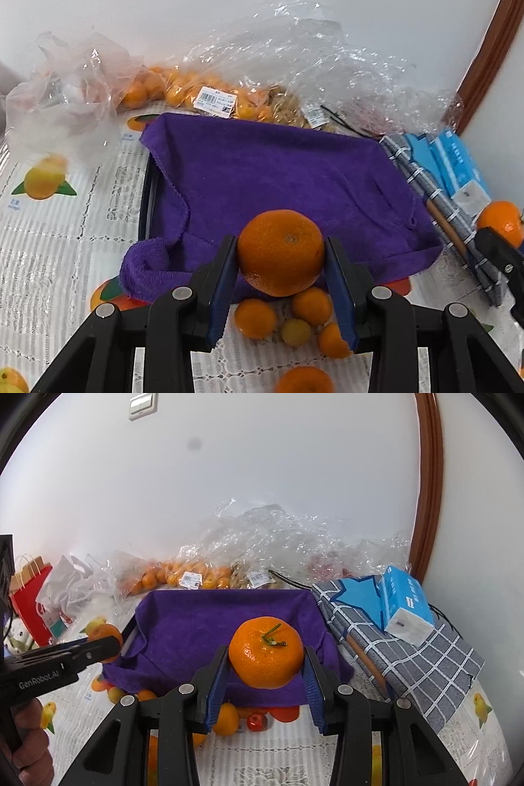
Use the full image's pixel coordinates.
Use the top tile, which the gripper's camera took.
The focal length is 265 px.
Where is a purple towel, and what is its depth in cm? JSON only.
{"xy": [268, 178], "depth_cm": 31.2}
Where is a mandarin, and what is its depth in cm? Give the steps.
Location: (281, 250)
Edge pixels: (238, 257), (324, 249)
Span in the image = sqrt((324 - 238)^2 + (257 - 249)^2) = 86 px
Real span ≈ 3.6 cm
Distance from the camera = focal length * real span / span in the image = 265 * 3.6 / 86 = 11.1 cm
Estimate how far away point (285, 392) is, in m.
0.14
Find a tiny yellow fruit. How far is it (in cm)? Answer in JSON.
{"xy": [295, 332], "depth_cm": 17.8}
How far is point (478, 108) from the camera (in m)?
0.56
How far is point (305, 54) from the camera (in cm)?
42.0
